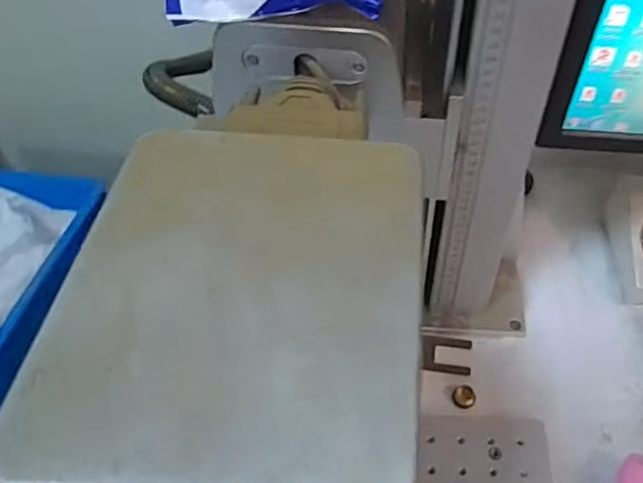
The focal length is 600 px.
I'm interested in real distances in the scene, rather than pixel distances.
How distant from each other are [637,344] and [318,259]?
1.617 ft

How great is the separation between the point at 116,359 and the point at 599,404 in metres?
0.484

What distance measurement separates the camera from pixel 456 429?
0.512 meters

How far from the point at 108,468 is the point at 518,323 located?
489mm

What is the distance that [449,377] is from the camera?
545mm

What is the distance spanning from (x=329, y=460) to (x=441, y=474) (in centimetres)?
38.6

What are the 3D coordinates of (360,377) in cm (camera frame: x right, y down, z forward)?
(1.1, 3.4, 15.6)

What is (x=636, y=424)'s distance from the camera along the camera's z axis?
1.662 ft

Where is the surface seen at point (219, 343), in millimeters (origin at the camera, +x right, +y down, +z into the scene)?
(-25, 26, 166)

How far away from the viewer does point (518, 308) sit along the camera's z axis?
22.76 inches

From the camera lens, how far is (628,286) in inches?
23.29

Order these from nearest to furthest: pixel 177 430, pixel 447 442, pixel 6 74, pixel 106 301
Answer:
pixel 177 430 < pixel 106 301 < pixel 447 442 < pixel 6 74

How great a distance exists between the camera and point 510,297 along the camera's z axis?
1.905 ft

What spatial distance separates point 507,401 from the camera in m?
0.525

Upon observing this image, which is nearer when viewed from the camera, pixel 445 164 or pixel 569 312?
pixel 445 164

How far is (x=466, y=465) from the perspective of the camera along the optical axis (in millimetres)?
493

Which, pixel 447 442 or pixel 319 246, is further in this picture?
pixel 447 442

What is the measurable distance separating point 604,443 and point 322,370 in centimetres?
44.4

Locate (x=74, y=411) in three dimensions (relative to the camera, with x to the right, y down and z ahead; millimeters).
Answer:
(-56, 39, 155)

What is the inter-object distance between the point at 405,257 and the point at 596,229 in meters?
0.548

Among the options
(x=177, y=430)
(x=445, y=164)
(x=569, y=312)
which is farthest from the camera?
(x=569, y=312)

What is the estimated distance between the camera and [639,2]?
346mm

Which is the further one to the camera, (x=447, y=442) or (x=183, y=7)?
(x=447, y=442)
